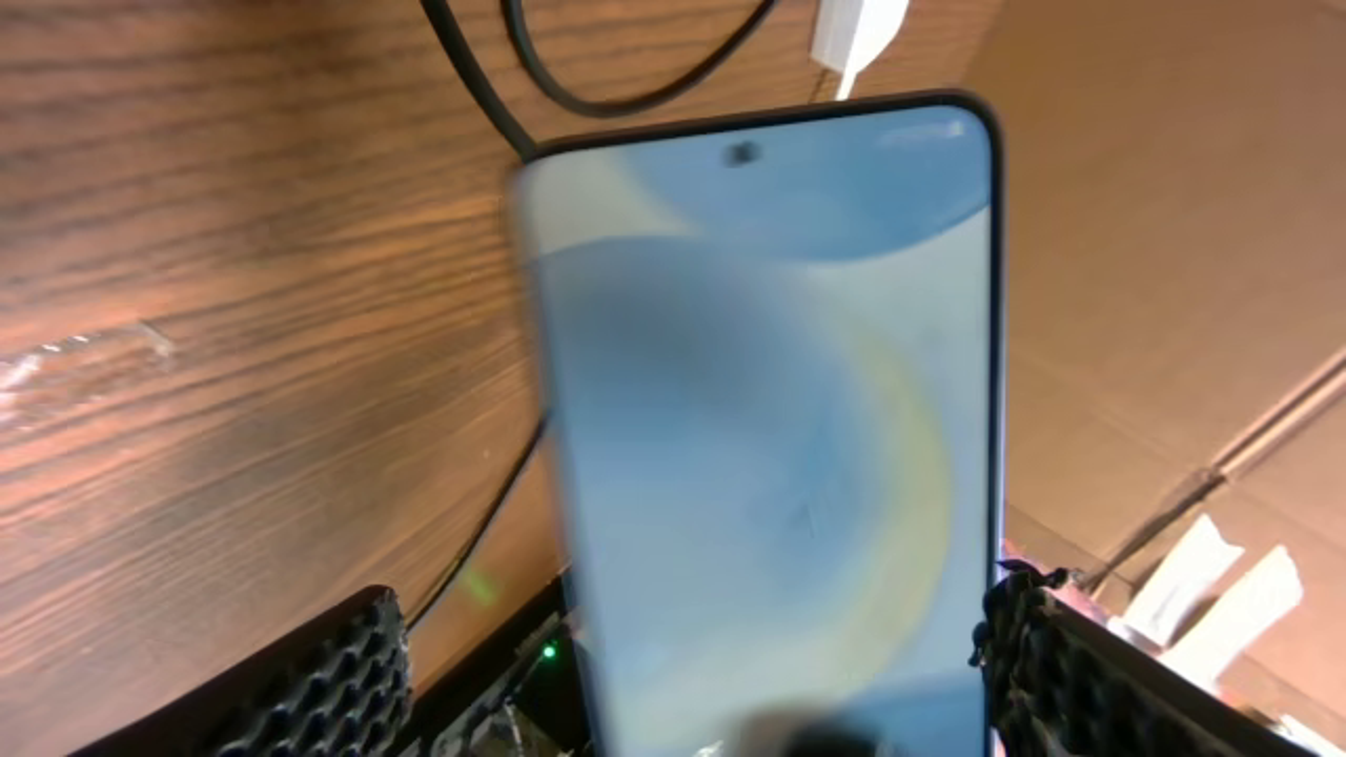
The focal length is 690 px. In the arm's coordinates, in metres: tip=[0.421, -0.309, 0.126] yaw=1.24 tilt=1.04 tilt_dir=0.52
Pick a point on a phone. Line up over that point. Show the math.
Phone: pixel (764, 249)
Where the gripper would land: (144, 185)
Error right in the image ~ 0.052 m
Error up in the image ~ 0.015 m (measured in the arm's xy plane; from this camera angle, the point appears below the landing spot)
Image right, in the arm's axes = (cos(yaw), sin(yaw)) = (cos(1.24), sin(1.24)) = (0.325, 0.946)
Image up, in the arm's axes = (-sin(yaw), cos(yaw)) = (-0.946, 0.325)
Move = error right * image right + error up * image up = 0.052 * (0.325, 0.946) + 0.015 * (-0.946, 0.325) = (0.003, 0.054) m
Goal = tip + move = (0.421, -0.309) + (0.003, 0.054) = (0.424, -0.255) m
Distance to move = sqrt(0.003**2 + 0.054**2) = 0.054 m
Lined up before moving (within 0.02 m)? 0.054 >= 0.02, so no
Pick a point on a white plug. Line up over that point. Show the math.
White plug: pixel (838, 45)
Where the gripper would land: (144, 185)
Error right in the image ~ 0.284 m
Error up in the image ~ -0.117 m (measured in the arm's xy plane; from this camera angle, the point appears above the landing spot)
Image right, in the arm's axes = (cos(yaw), sin(yaw)) = (cos(1.24), sin(1.24)) = (0.325, 0.946)
Image up, in the arm's axes = (-sin(yaw), cos(yaw)) = (-0.946, 0.325)
Move = error right * image right + error up * image up = 0.284 * (0.325, 0.946) + (-0.117) * (-0.946, 0.325) = (0.203, 0.231) m
Goal = tip + move = (0.421, -0.309) + (0.203, 0.231) = (0.624, -0.078) m
Distance to move = sqrt(0.203**2 + 0.231**2) = 0.308 m
Lined up before moving (within 0.02 m)? 0.308 >= 0.02, so no
